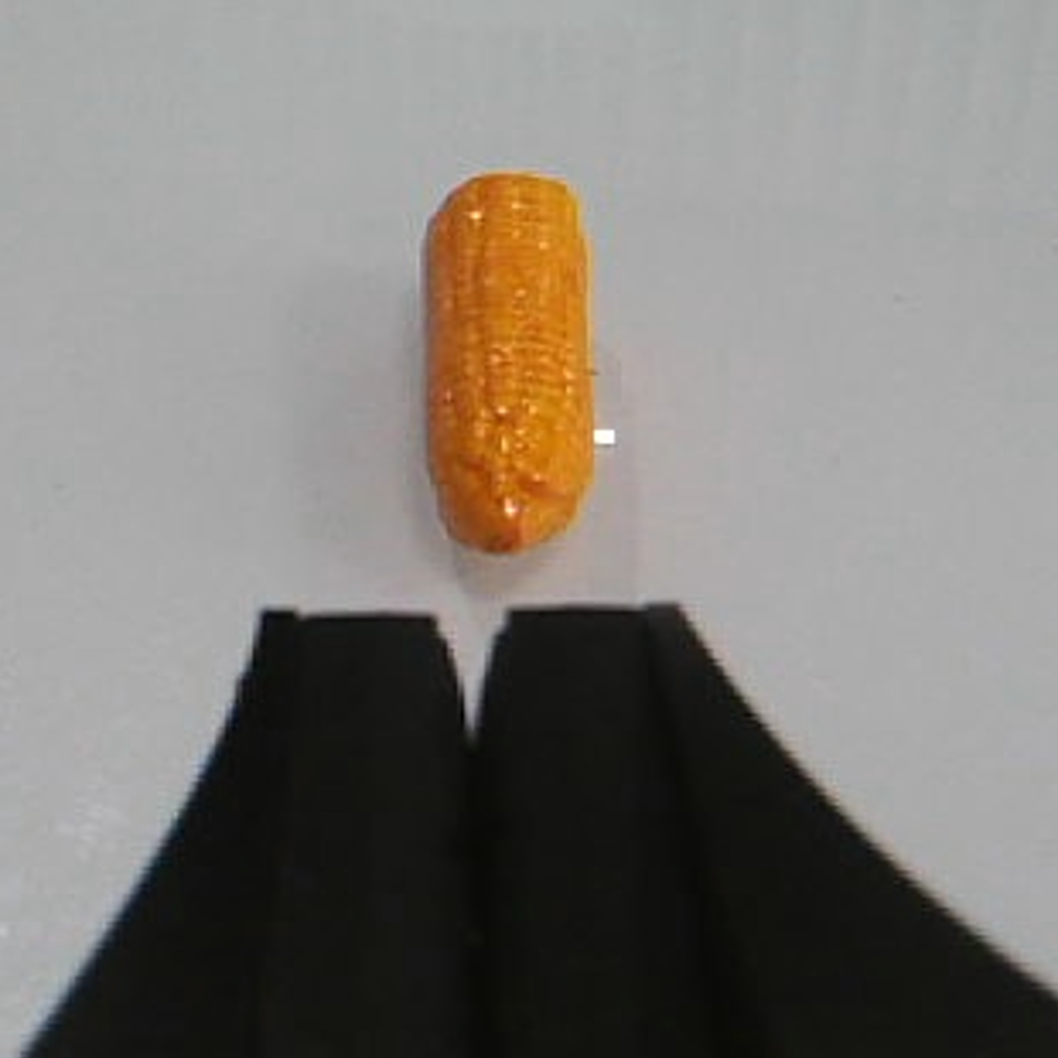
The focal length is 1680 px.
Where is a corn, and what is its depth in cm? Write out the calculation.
Pixel: (510, 356)
Endpoints: (427, 366), (594, 360)
Apparent size = sqrt((594 - 427)^2 + (366 - 360)^2) = 167 px
Physical size: about 4.0 cm
Distance = focal length * physical size / apparent size = 1680 * 4.0 / 167 = 40.2 cm
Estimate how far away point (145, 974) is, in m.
0.076
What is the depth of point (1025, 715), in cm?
34.7
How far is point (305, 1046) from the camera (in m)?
0.073
